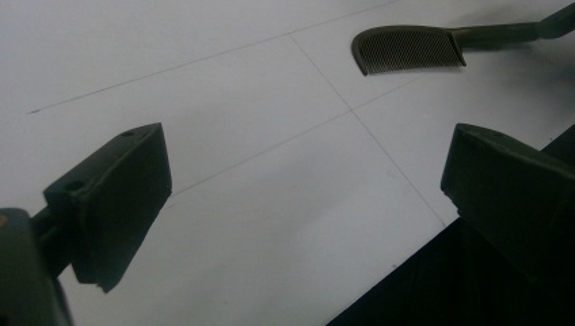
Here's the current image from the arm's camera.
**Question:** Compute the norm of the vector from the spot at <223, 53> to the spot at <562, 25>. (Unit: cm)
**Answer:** 27.2 centimeters.

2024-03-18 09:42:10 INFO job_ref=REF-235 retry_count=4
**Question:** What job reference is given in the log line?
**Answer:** The job reference in the log line is REF-235.

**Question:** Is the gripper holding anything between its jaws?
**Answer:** No, the gripper's jaws are open and there is nothing held between them.

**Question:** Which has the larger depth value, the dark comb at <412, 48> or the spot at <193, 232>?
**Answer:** The dark comb at <412, 48>.

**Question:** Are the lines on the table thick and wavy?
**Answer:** No, the lines on the table are thin and straight.

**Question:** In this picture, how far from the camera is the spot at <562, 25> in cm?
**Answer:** 23.4 centimeters.

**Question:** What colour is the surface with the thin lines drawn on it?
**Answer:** The surface is white, looking slightly grey in the dim light.

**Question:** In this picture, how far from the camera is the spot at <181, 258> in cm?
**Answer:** 16.1 centimeters.

